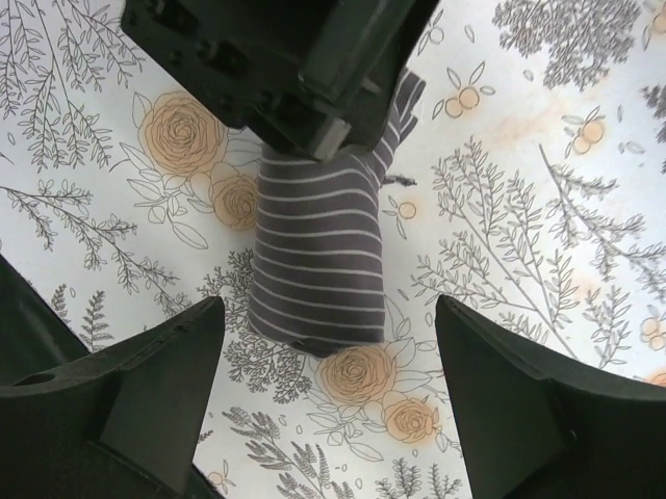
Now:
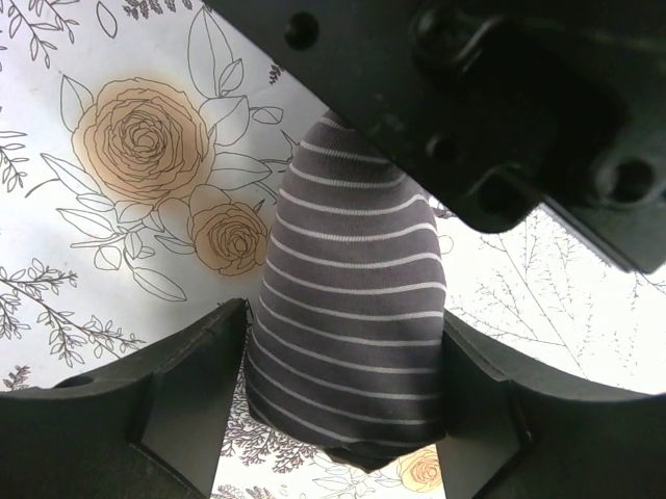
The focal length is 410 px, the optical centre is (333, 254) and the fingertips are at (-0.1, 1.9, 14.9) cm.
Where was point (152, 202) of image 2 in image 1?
[186, 175]
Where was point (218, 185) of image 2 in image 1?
[230, 162]
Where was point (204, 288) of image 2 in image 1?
[220, 239]
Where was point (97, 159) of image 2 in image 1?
[152, 145]
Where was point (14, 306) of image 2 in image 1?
[98, 246]
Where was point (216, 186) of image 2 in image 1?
[229, 163]
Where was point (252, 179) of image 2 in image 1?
[253, 158]
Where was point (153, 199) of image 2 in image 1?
[186, 172]
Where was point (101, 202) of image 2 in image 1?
[154, 175]
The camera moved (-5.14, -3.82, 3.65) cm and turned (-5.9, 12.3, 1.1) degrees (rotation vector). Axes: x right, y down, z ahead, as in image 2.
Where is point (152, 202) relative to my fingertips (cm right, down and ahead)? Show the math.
Match in image 1: (186, 175)
Lens distortion: small
Corrected for the turn = (186, 175) rotated by (5.9, -12.3, -1.1) degrees = (68, 123)
Parallax in x = 68 - 152 = -84 px
Pixels from centre = 68 - 333 = -265 px
Depth = (focal length × move right - pixels from centre × move ahead) / parallax = (410 × (-5.14) - (-265) × 3.65) / (-84) = (-2107.4 - (-967.25)) / (-84) = -1140.15 / (-84) = 13.6 cm
Right of the camera = (x - centre x) × depth / focal length = (152 - 333) × 13.6 / 410 = -6.0 cm
Down from the camera = (y - centre y) × depth / focal length = (202 - 254) × 13.6 / 410 = -1.7 cm
From the fingertips = (right, down, depth) - fingertips = (-6.0, -1.7, 13.6) - (-0.1, 1.9, 14.9) = (-5.9, -3.6, -1.3) cm
If I closed now, would that point be between the fingertips? no
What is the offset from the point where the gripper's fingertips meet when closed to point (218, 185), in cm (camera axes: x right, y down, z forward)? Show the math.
Match in image 1: (230, 162)
Lens distortion: small
Corrected for the turn = (230, 162) rotated by (5.9, -12.3, -1.1) degrees = (122, 109)
Parallax in x = 122 - 218 = -96 px
Pixels from centre = 122 - 333 = -211 px
Depth = (focal length × move right - pixels from centre × move ahead) / parallax = (410 × (-5.14) - (-211) × 3.65) / (-96) = (-2107.4 - (-770.15)) / (-96) = -1337.25 / (-96) = 13.9 cm
Right of the camera = (x - centre x) × depth / focal length = (218 - 333) × 13.9 / 410 = -3.9 cm
Down from the camera = (y - centre y) × depth / focal length = (185 - 254) × 13.9 / 410 = -2.3 cm
From the fingertips = (right, down, depth) - fingertips = (-3.9, -2.3, 13.9) - (-0.1, 1.9, 14.9) = (-3.8, -4.2, -1.0) cm
If I closed now, would that point be between the fingertips? no
